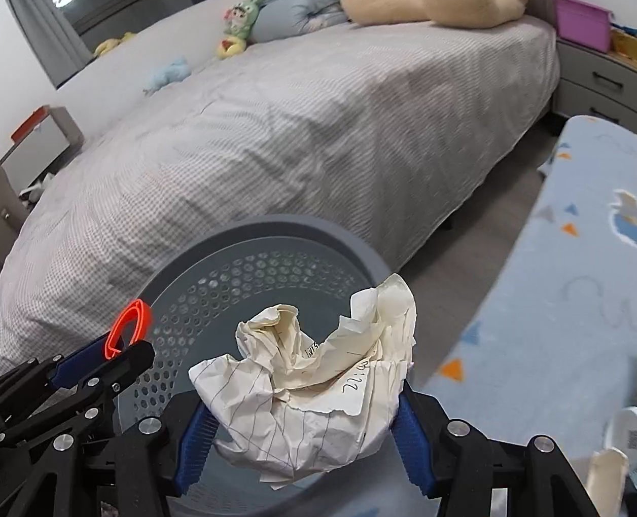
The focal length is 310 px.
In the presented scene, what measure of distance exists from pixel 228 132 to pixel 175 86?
3.374 ft

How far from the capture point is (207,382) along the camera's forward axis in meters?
0.087

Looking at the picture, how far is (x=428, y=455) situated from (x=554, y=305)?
177 millimetres

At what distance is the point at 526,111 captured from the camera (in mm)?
701

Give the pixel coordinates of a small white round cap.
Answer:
(632, 425)

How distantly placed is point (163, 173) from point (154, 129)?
1.062 ft

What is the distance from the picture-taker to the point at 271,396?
93 mm

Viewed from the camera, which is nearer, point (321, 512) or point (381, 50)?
point (321, 512)

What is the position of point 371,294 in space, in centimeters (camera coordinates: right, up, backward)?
(2.0, -1.4, -11.7)

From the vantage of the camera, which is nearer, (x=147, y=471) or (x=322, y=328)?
(x=147, y=471)

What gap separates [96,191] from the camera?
41.7cm

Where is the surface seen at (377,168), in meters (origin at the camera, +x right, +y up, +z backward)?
(0.092, 0.141, -0.468)

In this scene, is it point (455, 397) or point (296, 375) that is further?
point (455, 397)

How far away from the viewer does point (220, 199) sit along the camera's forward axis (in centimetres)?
36.2

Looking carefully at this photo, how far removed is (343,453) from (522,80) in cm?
96.6

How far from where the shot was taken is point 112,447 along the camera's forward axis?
60 millimetres

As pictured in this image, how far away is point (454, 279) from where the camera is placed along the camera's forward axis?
70.4cm

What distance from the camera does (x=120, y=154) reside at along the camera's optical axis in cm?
54.6
